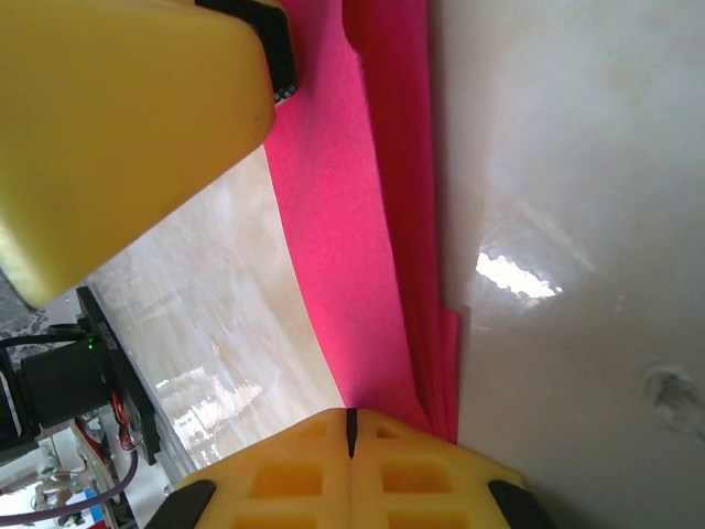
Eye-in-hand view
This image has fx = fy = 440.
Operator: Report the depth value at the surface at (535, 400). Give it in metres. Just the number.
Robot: 0.060
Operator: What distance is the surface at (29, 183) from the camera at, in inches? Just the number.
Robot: 1.7
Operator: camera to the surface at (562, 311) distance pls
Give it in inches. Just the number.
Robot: 2.1
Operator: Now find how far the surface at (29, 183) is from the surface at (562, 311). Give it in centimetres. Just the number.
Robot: 6.1
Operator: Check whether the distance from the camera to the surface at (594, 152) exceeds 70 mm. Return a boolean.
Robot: False
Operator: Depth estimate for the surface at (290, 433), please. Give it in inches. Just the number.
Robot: 3.1
